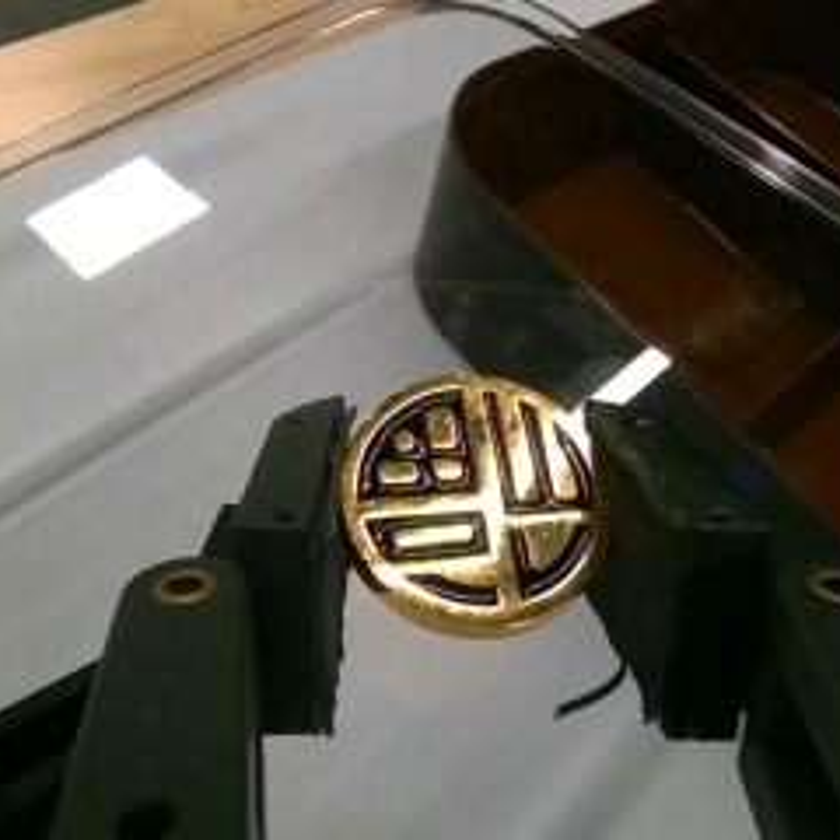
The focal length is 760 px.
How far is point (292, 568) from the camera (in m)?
0.074
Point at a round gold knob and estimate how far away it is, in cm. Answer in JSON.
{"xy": [470, 509], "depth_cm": 9.1}
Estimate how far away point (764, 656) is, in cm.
7.2
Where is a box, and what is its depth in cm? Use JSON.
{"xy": [782, 295], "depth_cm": 28.8}
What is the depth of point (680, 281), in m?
0.285
